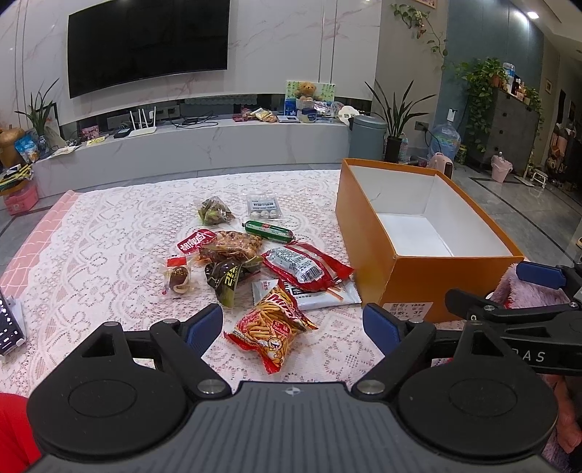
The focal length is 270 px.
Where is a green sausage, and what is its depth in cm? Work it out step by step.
Pixel: (268, 231)
Edge pixels: (242, 224), (295, 239)
Apparent span = √((295 - 242)² + (239 - 224)²) = 55 px
Physical span ≈ 9.5 cm
Depth = focal length × physical span / apparent span = 270 × 9.5 / 55 = 46.6 cm
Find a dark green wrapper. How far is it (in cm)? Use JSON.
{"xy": [233, 278], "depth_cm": 30.7}
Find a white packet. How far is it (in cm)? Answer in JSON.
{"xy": [324, 297], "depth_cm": 34.0}
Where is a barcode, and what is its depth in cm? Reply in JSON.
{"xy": [306, 267], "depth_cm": 35.0}
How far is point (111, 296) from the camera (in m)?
0.326
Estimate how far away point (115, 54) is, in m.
1.193
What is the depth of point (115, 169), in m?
1.539
